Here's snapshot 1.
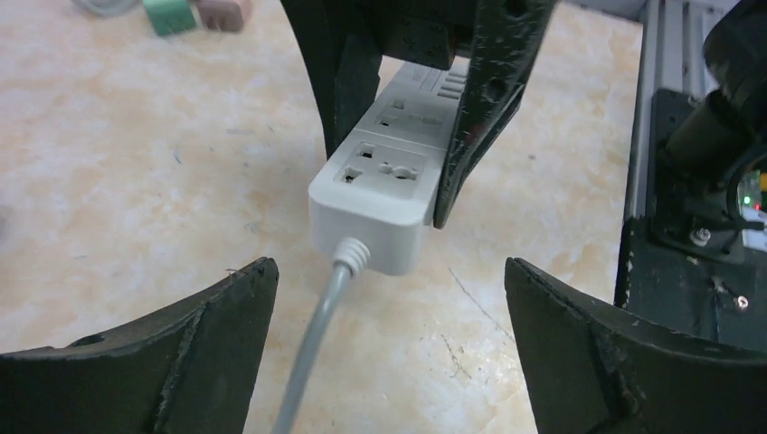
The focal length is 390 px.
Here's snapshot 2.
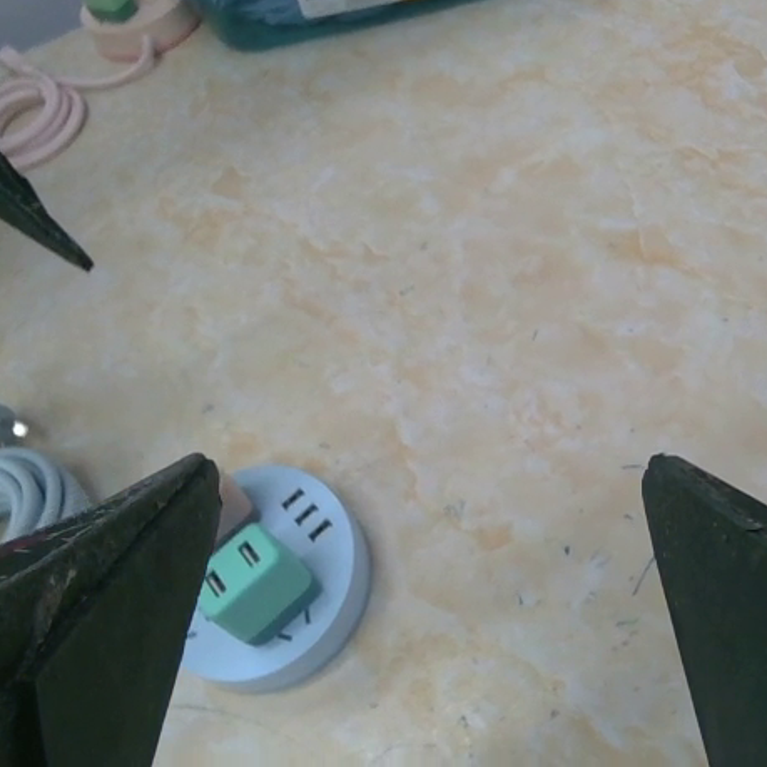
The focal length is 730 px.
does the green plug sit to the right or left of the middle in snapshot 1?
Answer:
left
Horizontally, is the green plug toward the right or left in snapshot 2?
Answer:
left
